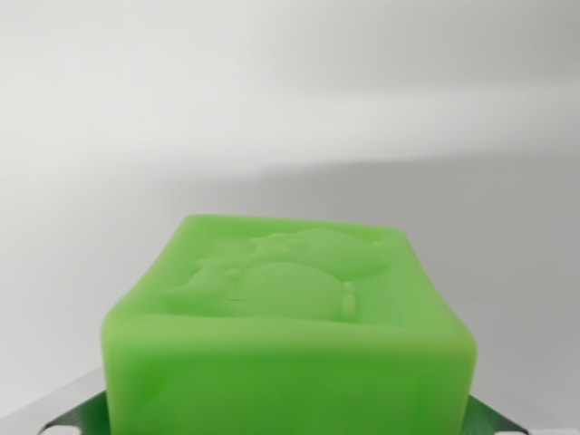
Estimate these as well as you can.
Seen from the camera, the spot at pixel (325,216) lies at a depth of 0.168 meters.
In camera coordinates, the spot at pixel (150,96) has a depth of 0.155 meters.
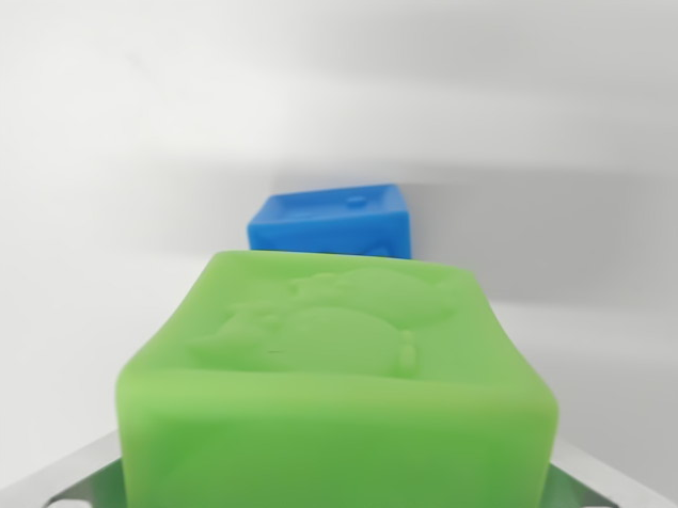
Seen from the camera, the spot at pixel (611,46) lies at a depth of 0.207 meters.
In camera coordinates, the spot at pixel (602,371) has a depth of 0.246 meters.
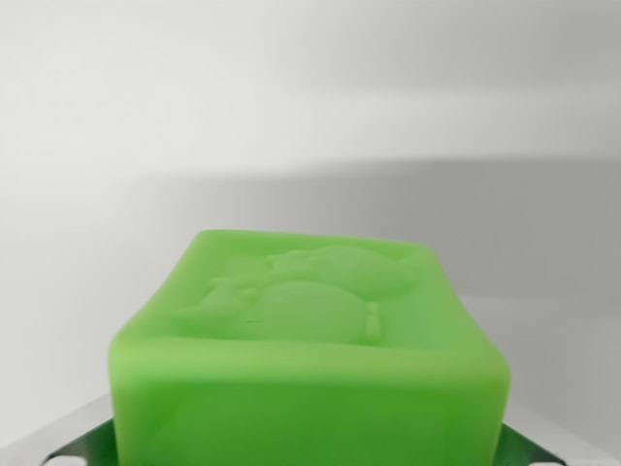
Seen from the camera, the spot at pixel (497,150) lies at a depth of 0.188 meters.
In camera coordinates, the spot at pixel (252,154) has a depth of 0.189 meters.
